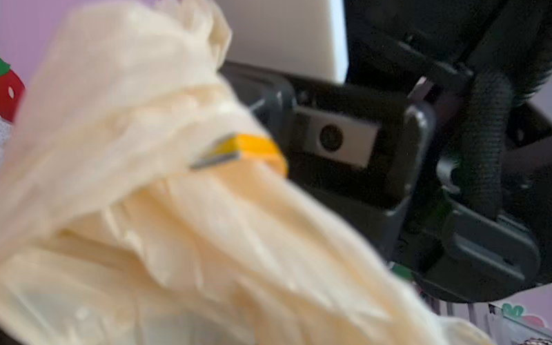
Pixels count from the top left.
The image puts point [80, 23] at a depth of 6.7 centimetres.
Point [286, 85] appears at a camera distance of 11.7 centimetres.
Between point [297, 1] and point [90, 80], the one that comes first in depth is point [90, 80].
As for point [317, 137] and point [132, 64], the farther away is point [317, 137].
The real-world distance between point [286, 85] and point [297, 1] is approximately 1.7 centimetres.
The range from the camera to point [115, 79] is 6.1 centimetres.
